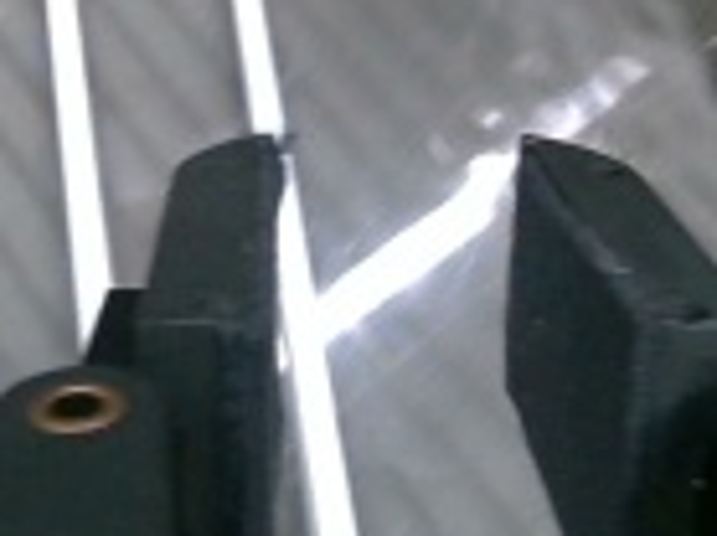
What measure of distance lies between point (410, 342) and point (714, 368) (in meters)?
0.114

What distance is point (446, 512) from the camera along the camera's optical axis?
7.06 inches

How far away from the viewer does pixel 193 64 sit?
0.691ft

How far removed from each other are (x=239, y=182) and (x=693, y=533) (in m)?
0.044

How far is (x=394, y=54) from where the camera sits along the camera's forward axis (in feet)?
0.693

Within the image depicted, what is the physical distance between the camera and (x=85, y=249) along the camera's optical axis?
0.195m

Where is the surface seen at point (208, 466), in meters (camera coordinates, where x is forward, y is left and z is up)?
(0.076, 0.010, -0.013)

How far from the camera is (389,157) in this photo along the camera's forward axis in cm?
20.3

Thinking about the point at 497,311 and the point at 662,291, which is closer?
the point at 662,291

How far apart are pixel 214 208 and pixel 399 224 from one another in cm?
11.0

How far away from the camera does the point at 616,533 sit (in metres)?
0.082

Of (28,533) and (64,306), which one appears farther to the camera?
(64,306)

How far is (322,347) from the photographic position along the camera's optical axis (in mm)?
189

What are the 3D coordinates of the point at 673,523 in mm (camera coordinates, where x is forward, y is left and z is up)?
(81, -22, -17)

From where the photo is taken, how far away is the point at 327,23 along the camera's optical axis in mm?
214

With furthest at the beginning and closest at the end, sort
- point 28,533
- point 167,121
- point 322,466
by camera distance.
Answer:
point 167,121 → point 322,466 → point 28,533

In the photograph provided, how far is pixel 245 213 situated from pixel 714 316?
0.036 meters

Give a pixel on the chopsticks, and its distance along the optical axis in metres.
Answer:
[69,59], 0.210 metres
